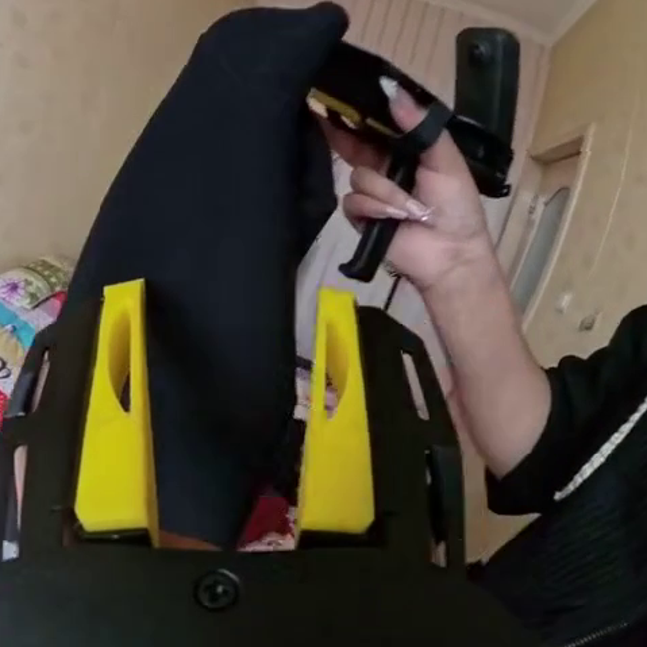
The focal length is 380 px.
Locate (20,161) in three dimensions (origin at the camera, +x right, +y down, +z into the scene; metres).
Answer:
(-1.257, -0.689, 1.160)

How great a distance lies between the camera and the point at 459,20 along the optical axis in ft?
7.090

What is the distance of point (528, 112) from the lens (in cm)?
225.7

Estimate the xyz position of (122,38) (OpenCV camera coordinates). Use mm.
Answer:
(-940, -1442, 1371)

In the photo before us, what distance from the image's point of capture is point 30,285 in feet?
4.082

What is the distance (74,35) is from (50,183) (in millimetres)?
713

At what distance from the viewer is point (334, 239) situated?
8.728 feet

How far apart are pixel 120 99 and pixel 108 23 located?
41.8cm

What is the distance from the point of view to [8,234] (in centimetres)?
124.9

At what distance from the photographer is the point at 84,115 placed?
1.389m

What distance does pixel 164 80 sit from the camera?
180.0 cm

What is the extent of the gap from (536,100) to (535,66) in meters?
0.267

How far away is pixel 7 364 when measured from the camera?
2.985 feet

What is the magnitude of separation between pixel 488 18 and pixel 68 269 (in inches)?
127.28

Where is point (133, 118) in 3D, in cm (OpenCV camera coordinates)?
(-101.6, -114.8, 171.8)

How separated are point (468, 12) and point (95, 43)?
8.310 ft

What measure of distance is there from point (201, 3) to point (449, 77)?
5.675 ft

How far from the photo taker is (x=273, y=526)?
0.793 meters
